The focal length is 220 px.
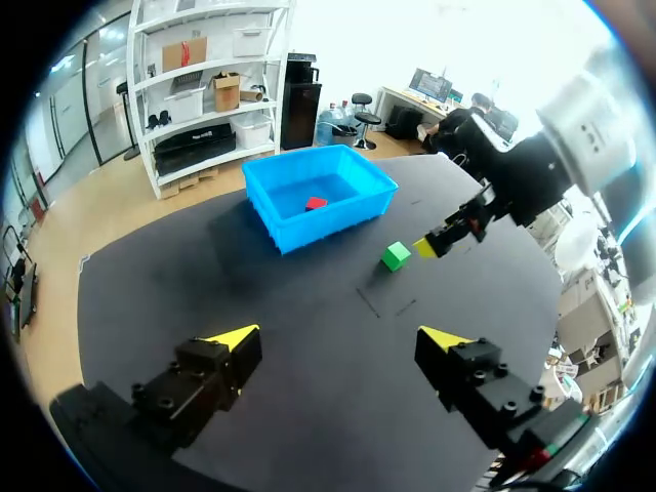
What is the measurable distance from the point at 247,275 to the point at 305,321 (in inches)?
4.13

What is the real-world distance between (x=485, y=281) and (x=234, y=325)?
1.446 ft

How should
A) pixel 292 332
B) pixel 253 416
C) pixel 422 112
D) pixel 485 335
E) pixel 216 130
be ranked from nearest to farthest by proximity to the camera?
pixel 253 416, pixel 292 332, pixel 485 335, pixel 216 130, pixel 422 112

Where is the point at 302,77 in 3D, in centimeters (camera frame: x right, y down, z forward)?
(-30.9, -153.4, 143.6)

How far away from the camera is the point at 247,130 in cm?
141.1

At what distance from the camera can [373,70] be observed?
5.984 ft

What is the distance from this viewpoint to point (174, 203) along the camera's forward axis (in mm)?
1257

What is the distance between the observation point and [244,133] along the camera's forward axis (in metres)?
1.420

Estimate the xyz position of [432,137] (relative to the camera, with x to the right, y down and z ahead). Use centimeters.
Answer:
(80.7, -96.7, 154.0)

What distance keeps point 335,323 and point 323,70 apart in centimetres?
232.0

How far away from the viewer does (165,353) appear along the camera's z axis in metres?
0.186

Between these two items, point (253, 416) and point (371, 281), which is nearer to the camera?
point (253, 416)

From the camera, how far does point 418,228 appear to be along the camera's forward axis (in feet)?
1.343

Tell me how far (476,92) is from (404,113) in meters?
1.178

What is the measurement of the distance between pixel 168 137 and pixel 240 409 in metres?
2.035

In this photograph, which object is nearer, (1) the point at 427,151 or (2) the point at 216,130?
(2) the point at 216,130

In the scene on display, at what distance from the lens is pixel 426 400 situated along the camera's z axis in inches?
8.30

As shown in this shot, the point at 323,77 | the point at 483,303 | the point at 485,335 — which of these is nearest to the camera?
the point at 485,335

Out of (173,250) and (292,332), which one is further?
(173,250)

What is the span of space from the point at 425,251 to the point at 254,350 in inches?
7.54

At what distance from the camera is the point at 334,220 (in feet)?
1.074

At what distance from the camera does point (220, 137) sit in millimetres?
1370

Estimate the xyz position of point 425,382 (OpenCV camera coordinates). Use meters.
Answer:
(0.115, 0.172, 0.226)
